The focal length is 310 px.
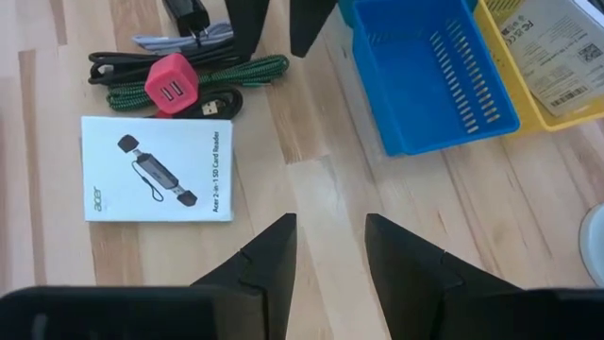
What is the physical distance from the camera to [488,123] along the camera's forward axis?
29.0cm

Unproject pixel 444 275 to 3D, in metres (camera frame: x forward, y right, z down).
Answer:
(0.063, 0.029, 0.021)

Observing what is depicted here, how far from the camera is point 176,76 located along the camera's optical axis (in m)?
0.242

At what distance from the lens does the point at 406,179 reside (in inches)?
11.89

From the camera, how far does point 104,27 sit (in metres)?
0.310

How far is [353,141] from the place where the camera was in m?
0.307

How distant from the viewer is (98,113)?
286 mm

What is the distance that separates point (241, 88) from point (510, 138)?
11.38 inches

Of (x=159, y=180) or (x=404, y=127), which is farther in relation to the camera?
(x=404, y=127)

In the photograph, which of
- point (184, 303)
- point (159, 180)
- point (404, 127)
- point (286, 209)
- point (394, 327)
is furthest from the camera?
point (404, 127)

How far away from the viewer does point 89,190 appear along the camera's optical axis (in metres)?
0.242

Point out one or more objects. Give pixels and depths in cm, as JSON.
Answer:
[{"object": "bright blue tray", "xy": [434, 65], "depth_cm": 33.7}, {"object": "white printed card box", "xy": [155, 170], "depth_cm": 24.8}]

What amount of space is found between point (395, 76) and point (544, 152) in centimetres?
17.9

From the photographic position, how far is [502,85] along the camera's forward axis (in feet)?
0.891

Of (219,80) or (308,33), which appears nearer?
(308,33)

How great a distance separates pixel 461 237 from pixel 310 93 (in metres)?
0.204

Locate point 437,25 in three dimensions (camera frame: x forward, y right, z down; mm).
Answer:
(320, 140, -154)

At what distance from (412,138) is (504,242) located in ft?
0.438
